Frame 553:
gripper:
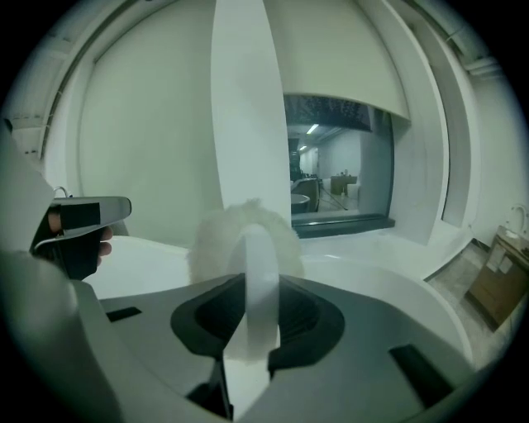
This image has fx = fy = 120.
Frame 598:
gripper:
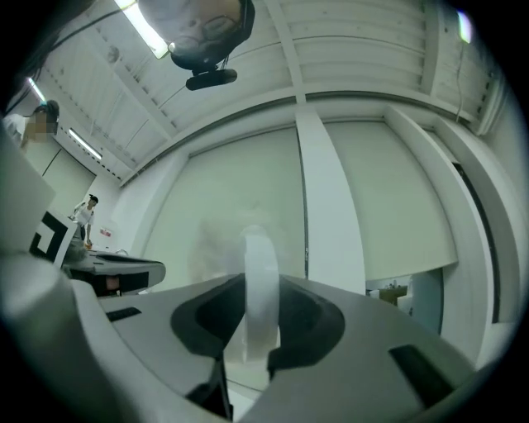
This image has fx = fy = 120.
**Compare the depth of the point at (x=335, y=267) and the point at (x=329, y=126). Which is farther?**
point at (x=329, y=126)

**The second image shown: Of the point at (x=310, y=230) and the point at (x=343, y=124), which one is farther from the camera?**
point at (x=343, y=124)

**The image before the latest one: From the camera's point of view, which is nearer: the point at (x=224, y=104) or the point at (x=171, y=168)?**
point at (x=224, y=104)

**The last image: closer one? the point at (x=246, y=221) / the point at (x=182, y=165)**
point at (x=246, y=221)

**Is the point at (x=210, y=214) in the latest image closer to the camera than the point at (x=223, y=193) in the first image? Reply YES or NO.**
NO

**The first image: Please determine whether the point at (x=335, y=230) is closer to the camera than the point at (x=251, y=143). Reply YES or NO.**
NO

